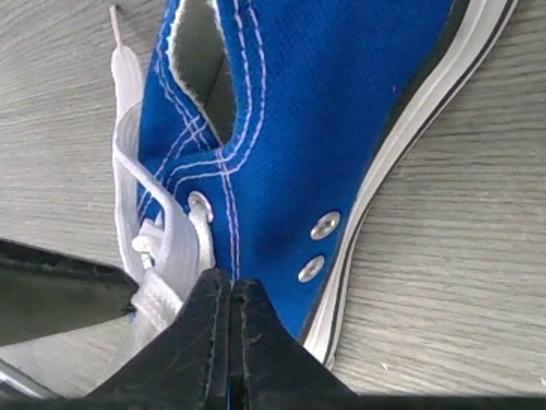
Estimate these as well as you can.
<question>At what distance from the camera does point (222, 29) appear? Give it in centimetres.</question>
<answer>~10.7 centimetres.</answer>
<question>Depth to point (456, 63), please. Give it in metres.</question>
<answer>~0.138 metres.</answer>
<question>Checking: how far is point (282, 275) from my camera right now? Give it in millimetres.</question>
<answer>~164 millimetres.</answer>
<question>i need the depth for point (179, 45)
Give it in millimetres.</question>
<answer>~139 millimetres.</answer>
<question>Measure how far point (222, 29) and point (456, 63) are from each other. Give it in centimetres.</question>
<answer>~5.6 centimetres.</answer>
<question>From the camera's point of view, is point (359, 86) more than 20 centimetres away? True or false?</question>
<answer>False.</answer>
